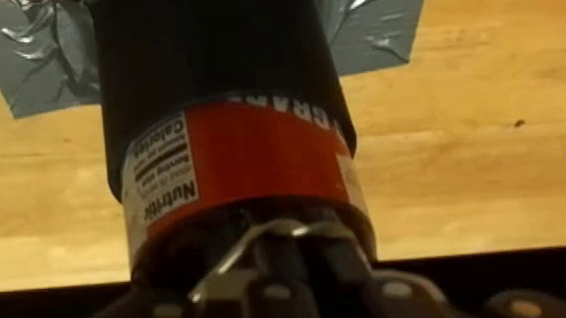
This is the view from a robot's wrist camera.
The camera sees pixel (458, 233) at a depth of 49.6 centimeters.
Measured from the camera, pixel (562, 153) is 43.0 centimeters away.
Between pixel (290, 176) and pixel (399, 117), the distance is 17.0 centimeters.
Of pixel (399, 117) and pixel (290, 176), the more distant from the viewpoint is pixel (399, 117).
The z-distance from the camera to pixel (195, 140) is 21.2 centimeters.
A string stretched from pixel (195, 67) to pixel (458, 233) would measure 31.2 centimeters.
In the depth comparison of pixel (513, 151) and pixel (195, 67), the closer one is pixel (195, 67).
